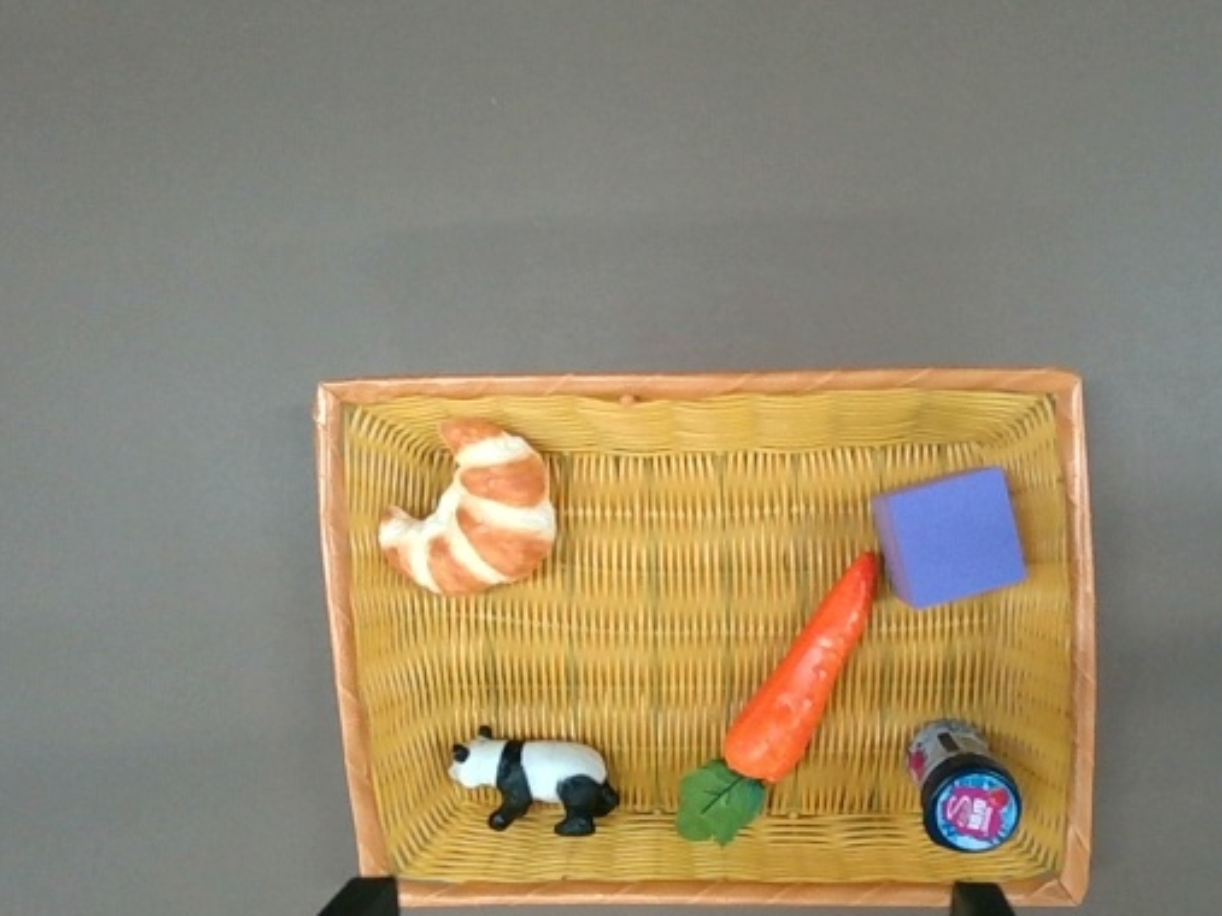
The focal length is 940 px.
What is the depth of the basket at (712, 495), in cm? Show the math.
Real size ≈ 39.6 cm
Opposite edges: (334, 638), (1093, 635)
Size in pixels = √((1093 − 334)² + (638 − 635)²) = 759 px
Depth = focal length × real size ÷ size in pixels = 940 × 39.6 ÷ 759 = 49.0 cm
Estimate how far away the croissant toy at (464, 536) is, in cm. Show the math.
Real size ≈ 9.6 cm
Opposite edges: (431, 590), (525, 441)
Size in pixels = √((525 − 431)² + (590 − 441)²) = 176 px
Depth = focal length × real size ÷ size in pixels = 940 × 9.6 ÷ 176 = 51.3 cm
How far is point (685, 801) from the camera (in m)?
0.517
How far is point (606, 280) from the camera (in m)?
0.532
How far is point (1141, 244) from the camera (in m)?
0.523
